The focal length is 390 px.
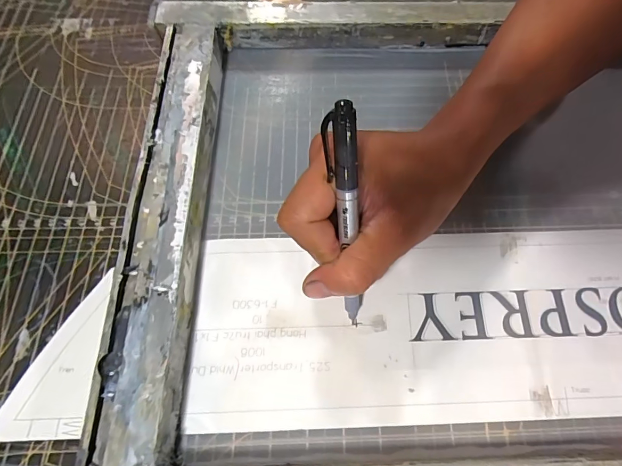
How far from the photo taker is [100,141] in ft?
0.976

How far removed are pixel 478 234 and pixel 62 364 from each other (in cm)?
26.6

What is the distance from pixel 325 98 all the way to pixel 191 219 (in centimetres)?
14.1

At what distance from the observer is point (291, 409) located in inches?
8.68

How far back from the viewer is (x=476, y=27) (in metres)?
0.300

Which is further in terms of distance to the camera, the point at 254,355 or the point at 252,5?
the point at 252,5

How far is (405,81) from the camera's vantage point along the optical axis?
311mm

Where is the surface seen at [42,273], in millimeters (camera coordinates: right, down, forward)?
(-167, 25, 263)

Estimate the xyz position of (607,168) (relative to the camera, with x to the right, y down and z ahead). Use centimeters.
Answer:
(21.7, -4.7, 26.6)

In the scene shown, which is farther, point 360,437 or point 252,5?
point 252,5

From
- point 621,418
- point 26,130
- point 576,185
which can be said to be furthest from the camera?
point 26,130

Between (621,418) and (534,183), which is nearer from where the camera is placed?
(621,418)

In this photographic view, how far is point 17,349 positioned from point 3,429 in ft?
0.139

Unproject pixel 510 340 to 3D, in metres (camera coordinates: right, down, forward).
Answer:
(0.120, 0.065, 0.225)

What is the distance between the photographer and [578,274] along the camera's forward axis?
0.238m

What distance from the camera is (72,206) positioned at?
0.921ft

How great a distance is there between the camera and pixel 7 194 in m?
0.287

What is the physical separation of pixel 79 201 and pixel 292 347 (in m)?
0.176

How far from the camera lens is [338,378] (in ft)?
0.740

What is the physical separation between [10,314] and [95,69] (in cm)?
19.3

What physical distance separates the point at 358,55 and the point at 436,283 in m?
0.199

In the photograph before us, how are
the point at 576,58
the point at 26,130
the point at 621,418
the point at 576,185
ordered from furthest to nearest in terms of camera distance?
the point at 26,130
the point at 576,185
the point at 576,58
the point at 621,418

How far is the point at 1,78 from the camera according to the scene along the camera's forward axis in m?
0.326
